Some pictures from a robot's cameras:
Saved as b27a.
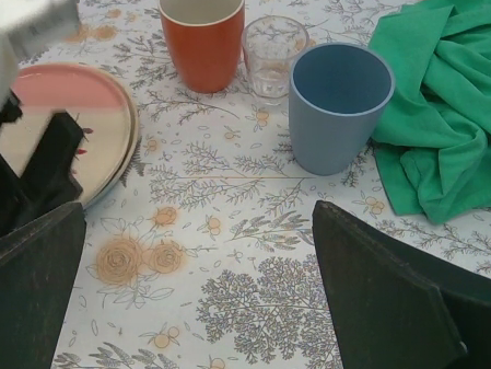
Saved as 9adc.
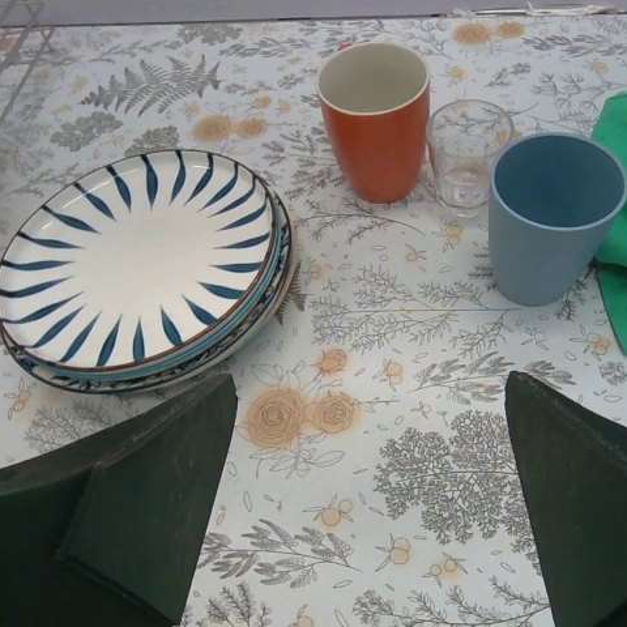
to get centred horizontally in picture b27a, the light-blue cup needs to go left.
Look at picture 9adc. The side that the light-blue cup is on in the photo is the right.
